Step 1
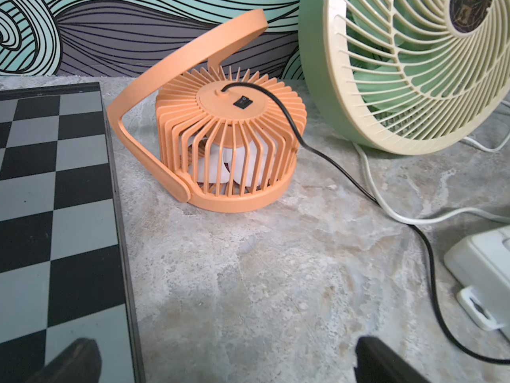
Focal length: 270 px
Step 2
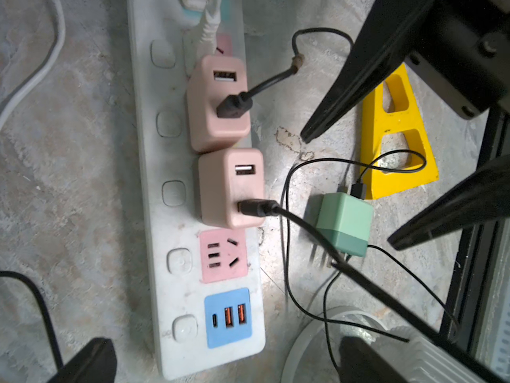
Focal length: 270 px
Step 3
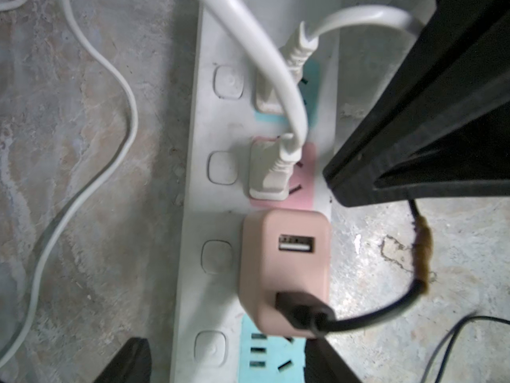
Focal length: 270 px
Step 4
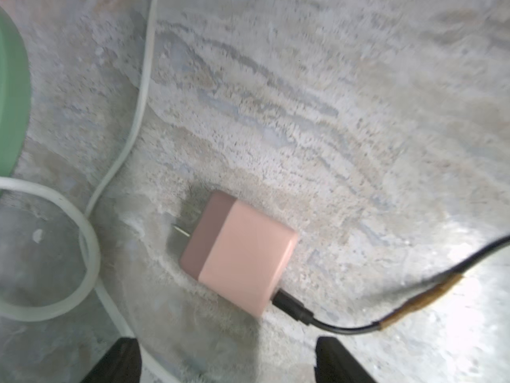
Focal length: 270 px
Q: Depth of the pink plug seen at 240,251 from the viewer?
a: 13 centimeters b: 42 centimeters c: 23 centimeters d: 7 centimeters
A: a
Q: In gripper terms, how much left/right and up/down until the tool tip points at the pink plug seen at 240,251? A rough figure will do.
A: 1 centimeter to the right, then 1 centimeter up
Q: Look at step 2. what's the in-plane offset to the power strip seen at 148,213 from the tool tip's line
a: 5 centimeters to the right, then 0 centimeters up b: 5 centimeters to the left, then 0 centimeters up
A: b
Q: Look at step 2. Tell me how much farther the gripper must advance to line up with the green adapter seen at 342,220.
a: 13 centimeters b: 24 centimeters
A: a
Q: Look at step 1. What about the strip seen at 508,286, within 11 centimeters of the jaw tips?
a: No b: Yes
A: a
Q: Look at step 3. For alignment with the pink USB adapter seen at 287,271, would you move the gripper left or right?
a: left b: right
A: b
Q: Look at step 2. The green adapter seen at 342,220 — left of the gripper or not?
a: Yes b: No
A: b
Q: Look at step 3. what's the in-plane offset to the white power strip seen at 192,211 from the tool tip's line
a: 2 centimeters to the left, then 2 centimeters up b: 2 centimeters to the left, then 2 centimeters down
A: a
